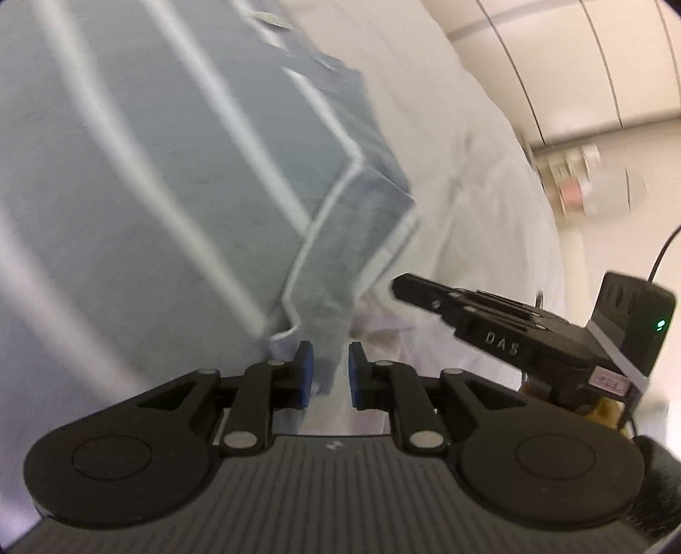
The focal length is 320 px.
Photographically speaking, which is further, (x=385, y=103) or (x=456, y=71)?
(x=456, y=71)

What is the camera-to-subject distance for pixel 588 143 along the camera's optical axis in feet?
4.361

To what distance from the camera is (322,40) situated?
0.226 meters

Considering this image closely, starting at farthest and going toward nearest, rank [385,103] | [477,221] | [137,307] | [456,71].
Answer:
[456,71] > [477,221] > [385,103] > [137,307]

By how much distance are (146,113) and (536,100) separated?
1947mm

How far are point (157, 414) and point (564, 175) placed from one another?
2059 millimetres

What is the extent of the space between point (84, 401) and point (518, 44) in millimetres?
1821

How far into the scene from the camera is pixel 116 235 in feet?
0.339

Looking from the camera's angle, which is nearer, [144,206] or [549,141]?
[144,206]

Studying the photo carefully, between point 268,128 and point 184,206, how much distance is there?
7.6 centimetres

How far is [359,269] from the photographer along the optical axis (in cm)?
21.4

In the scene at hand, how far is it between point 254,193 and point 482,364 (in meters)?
0.302

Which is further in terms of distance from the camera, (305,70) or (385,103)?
(385,103)

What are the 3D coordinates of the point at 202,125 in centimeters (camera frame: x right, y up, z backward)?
(-6.9, 7.8, -14.0)

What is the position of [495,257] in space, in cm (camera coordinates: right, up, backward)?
(21.4, 2.8, -39.0)

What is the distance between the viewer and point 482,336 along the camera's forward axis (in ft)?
0.541

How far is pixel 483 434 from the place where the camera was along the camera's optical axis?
0.059m

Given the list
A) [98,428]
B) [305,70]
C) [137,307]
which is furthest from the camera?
[305,70]

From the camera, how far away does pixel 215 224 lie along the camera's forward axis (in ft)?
0.467

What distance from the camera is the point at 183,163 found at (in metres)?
0.131

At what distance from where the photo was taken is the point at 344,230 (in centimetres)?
21.1

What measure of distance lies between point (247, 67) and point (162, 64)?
0.060m

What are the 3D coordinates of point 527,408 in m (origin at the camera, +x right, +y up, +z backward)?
(0.048, -0.033, -0.065)
